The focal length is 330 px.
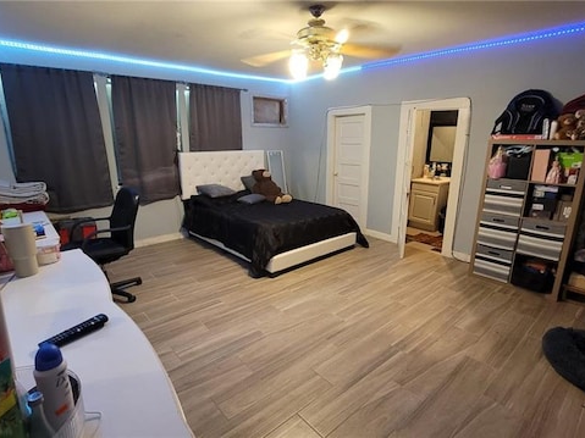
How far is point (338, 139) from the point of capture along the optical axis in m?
5.07

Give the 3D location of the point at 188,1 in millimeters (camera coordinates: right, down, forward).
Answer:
(-692, -1447, 2165)

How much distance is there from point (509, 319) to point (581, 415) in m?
0.96

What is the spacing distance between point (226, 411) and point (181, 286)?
166 cm

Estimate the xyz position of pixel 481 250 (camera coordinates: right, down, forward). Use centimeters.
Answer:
(194, 32, 336)

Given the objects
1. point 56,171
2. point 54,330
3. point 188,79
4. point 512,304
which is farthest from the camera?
point 188,79

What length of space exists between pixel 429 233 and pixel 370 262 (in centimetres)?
167

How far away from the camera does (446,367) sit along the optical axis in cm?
213

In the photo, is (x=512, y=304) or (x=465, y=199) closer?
(x=512, y=304)

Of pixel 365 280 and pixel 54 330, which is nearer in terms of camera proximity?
pixel 54 330

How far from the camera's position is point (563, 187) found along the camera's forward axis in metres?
2.87

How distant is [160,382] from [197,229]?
12.0 ft

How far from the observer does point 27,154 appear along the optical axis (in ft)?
11.2

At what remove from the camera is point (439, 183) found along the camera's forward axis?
4857mm

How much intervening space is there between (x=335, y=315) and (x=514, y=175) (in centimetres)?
211

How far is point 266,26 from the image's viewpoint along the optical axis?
265 cm

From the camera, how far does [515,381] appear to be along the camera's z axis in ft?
6.59

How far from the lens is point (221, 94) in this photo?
15.3 ft

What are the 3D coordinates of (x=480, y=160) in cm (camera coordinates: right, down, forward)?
(204, -64, 356)

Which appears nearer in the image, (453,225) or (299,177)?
(453,225)

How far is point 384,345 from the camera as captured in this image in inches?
92.1

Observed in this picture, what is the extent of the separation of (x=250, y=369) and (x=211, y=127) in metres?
3.55

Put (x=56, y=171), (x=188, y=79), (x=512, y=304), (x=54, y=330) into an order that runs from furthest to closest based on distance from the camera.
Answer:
(x=188, y=79) → (x=56, y=171) → (x=512, y=304) → (x=54, y=330)
